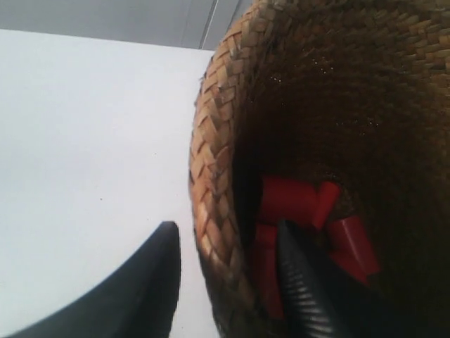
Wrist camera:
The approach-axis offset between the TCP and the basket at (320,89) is 0.16 m.
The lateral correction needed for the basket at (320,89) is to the right.
